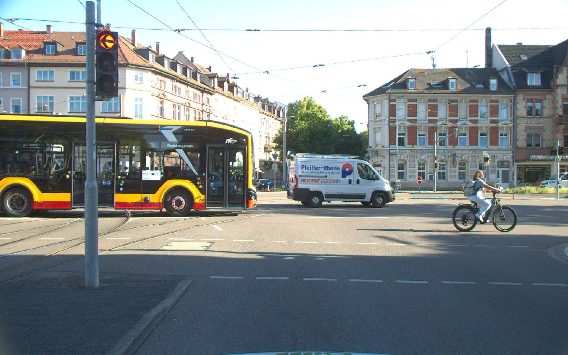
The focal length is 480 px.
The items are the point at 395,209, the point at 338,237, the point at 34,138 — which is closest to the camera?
the point at 338,237

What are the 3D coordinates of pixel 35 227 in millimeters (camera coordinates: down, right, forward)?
(1386, -6893, 13016)

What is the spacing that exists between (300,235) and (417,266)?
4098mm

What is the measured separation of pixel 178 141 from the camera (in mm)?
16441

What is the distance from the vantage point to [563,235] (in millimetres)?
12679

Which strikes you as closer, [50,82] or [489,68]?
[50,82]

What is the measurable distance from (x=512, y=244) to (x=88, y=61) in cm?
957

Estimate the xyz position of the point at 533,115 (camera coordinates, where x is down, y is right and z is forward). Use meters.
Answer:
(-6.91, 29.90, 58.36)

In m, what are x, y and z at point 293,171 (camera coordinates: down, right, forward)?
(-0.15, 0.21, 21.37)

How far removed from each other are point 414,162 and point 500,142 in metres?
10.9

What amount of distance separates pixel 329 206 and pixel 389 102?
3873cm

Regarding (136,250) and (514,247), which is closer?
(136,250)

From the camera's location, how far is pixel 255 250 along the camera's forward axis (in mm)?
9339

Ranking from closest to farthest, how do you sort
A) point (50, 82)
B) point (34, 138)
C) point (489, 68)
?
1. point (34, 138)
2. point (50, 82)
3. point (489, 68)

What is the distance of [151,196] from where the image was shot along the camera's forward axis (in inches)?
641

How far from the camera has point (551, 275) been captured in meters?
7.63

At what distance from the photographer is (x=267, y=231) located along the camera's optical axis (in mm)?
12455

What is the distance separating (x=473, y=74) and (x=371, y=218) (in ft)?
169

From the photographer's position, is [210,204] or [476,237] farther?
[210,204]

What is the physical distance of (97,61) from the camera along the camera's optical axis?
6054mm

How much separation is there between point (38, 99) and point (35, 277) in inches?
2283

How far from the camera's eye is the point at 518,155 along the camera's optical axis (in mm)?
58174

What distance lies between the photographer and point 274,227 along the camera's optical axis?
1329 centimetres
